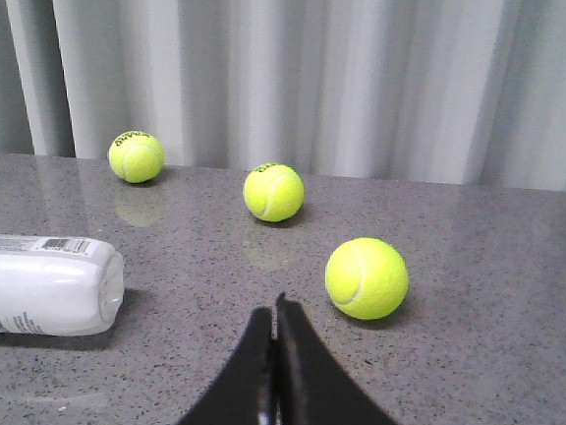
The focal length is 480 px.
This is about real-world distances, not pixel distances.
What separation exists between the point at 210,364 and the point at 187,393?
3.0cm

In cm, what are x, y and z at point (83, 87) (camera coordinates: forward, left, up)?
(66.2, 27.6, 17.3)

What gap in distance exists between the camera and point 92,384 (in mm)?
331

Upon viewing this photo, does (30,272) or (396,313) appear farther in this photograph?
(396,313)

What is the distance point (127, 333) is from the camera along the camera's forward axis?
37.7 cm

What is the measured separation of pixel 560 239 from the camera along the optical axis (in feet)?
1.82

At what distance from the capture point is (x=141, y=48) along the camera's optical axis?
2.131 ft

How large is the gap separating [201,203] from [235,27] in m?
0.24

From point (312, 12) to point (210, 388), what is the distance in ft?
2.04

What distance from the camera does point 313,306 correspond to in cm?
42.0

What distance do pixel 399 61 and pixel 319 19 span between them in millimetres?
119

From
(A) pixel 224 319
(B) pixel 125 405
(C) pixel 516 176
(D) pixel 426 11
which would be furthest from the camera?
(C) pixel 516 176

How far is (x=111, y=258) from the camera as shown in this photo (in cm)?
36.1

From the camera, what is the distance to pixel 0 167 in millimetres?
667

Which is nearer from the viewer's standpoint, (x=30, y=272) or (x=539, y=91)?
(x=30, y=272)

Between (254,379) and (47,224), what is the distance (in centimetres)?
51.5

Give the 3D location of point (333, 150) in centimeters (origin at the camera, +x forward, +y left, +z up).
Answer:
(70.4, -7.3, 9.1)

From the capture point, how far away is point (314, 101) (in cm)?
68.2

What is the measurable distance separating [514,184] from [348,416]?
0.72 m

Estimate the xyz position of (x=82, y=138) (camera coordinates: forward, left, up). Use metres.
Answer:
(0.699, 0.293, 0.108)

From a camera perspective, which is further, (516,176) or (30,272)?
(516,176)

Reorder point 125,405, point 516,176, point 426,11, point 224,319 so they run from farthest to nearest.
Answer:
point 516,176 → point 426,11 → point 224,319 → point 125,405

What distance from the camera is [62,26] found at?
624 millimetres
